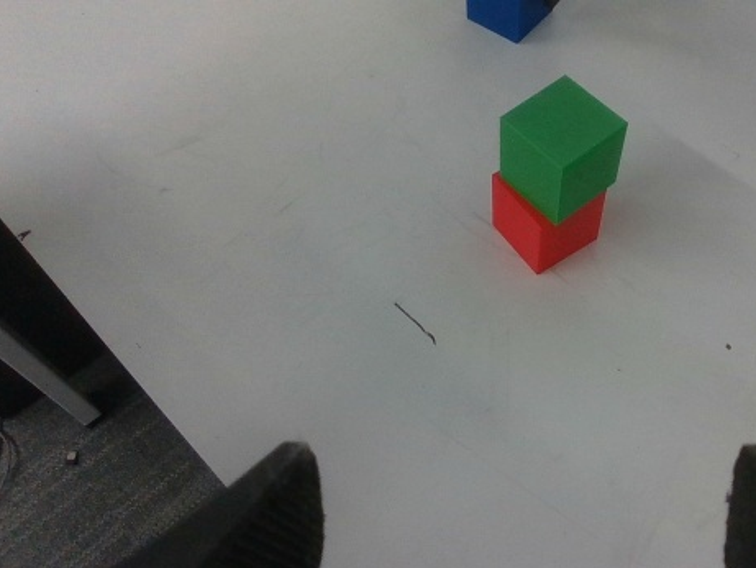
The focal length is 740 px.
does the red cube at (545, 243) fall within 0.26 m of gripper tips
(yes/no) no
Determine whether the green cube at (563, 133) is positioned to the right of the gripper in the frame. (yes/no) yes
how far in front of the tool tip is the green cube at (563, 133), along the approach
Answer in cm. 30.6 cm
